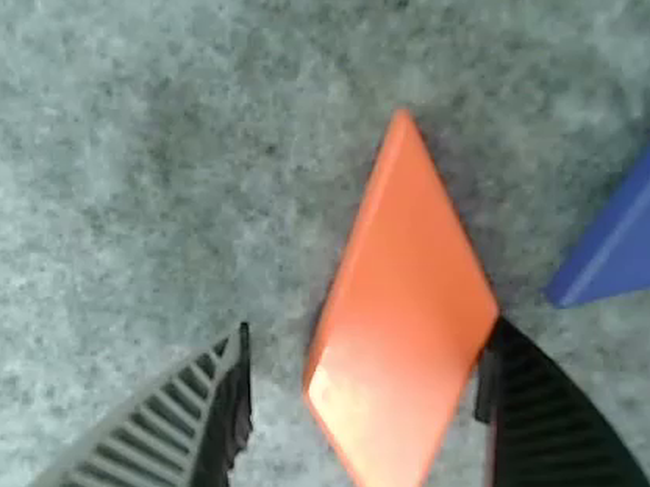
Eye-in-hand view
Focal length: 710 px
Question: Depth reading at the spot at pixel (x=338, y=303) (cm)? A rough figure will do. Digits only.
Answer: 10

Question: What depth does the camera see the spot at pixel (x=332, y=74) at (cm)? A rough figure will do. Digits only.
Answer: 10

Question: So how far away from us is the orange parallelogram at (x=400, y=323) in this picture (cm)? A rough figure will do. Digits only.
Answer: 10

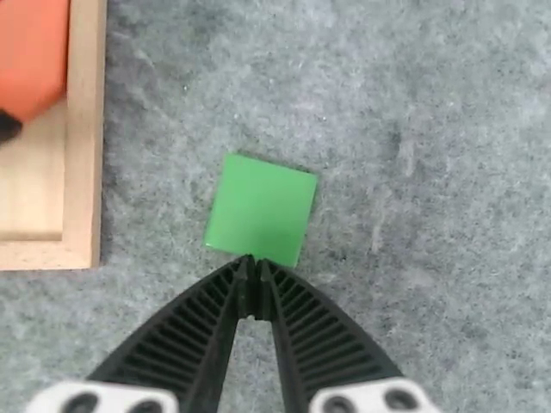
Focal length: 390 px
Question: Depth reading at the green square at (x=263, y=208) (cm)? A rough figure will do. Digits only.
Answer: 15

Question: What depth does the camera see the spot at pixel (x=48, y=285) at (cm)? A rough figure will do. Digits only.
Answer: 14

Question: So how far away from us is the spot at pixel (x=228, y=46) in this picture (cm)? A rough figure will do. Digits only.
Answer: 15

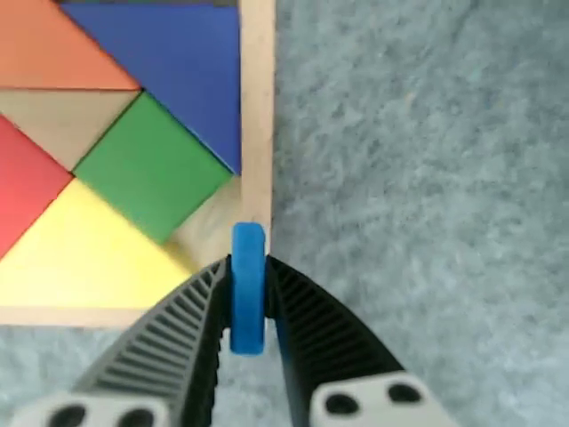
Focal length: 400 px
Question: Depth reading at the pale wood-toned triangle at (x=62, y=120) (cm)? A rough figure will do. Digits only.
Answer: 12

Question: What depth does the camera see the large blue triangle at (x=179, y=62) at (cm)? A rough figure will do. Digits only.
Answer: 11

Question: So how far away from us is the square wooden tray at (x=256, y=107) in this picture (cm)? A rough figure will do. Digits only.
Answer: 12

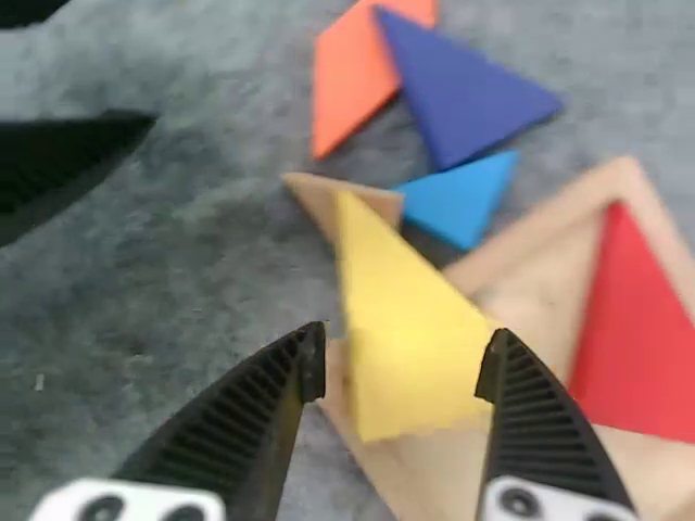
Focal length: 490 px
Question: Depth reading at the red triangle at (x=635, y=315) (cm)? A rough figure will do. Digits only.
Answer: 16

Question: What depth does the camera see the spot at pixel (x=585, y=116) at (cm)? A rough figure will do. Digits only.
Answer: 17

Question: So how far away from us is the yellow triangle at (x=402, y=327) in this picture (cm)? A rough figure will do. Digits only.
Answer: 14

